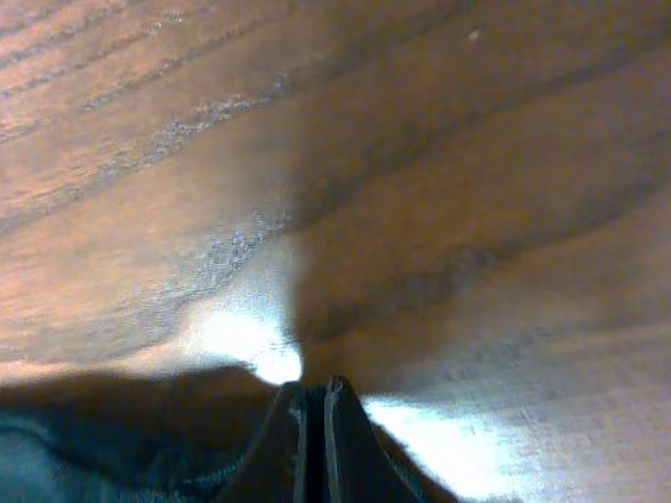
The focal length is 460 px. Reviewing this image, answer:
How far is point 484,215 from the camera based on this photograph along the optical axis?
0.085m

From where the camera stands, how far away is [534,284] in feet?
0.286

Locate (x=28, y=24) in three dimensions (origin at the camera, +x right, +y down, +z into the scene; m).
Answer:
(-0.063, -0.047, 0.090)

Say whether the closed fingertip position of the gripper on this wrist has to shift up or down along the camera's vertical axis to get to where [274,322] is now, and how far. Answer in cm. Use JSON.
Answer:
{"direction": "up", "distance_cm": 1.9}

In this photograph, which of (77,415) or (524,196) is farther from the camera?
(77,415)

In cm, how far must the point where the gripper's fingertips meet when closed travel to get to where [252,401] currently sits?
1.9

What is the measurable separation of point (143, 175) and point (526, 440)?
3.88 inches

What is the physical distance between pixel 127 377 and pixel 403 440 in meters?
0.068

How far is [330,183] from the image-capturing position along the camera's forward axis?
0.291 ft

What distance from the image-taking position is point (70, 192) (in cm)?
9.9

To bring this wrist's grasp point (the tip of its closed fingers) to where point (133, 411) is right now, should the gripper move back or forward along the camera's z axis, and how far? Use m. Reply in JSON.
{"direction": "forward", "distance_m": 0.018}

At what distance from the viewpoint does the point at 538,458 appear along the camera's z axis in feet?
0.320

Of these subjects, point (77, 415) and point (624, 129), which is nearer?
point (624, 129)

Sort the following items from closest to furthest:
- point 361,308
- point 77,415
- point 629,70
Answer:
point 629,70, point 361,308, point 77,415

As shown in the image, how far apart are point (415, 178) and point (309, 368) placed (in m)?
0.047

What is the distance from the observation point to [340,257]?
0.093 metres

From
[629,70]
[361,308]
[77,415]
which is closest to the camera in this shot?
[629,70]

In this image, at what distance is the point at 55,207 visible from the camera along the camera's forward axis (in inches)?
3.97

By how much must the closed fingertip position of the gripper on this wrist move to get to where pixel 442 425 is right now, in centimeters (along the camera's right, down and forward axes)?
(2.8, 0.3, 0.4)

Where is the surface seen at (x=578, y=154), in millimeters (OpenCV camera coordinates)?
(42, -17, 80)

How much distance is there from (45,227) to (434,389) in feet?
0.314

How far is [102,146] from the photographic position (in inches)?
3.72

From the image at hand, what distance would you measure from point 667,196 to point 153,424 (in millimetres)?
121

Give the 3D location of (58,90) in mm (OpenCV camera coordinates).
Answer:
(-59, -34, 93)

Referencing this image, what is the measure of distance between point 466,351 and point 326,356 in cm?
2.9

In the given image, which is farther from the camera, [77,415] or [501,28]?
[77,415]

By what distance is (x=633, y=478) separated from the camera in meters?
0.095
